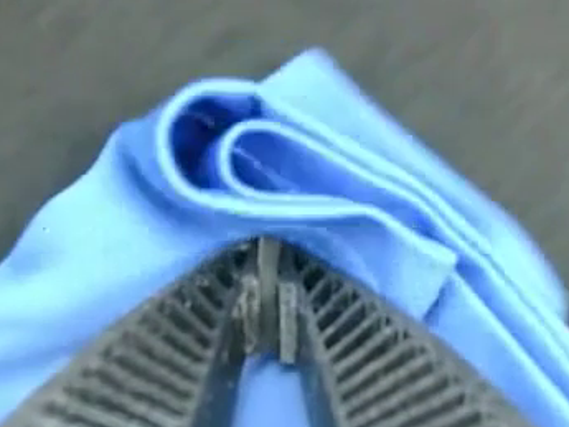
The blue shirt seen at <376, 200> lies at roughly 12 cm from the camera.
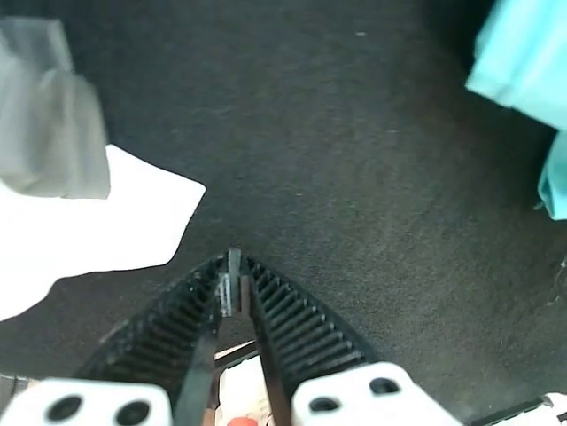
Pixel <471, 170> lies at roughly 19 cm from the camera.
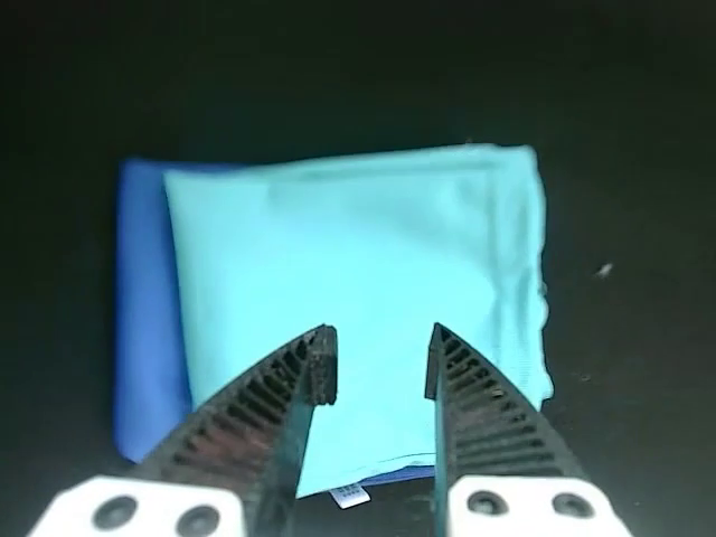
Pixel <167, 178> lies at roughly 24 cm from the camera.
